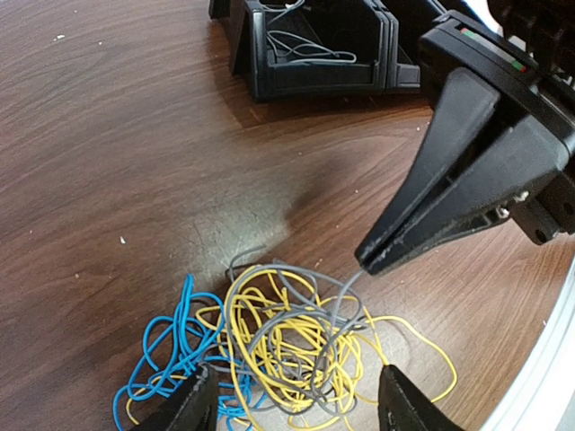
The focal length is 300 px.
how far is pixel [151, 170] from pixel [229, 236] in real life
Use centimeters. Around 7.2 cm.
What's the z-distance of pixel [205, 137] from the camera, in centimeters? The depth is 21.0 cm.
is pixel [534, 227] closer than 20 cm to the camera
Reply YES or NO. YES
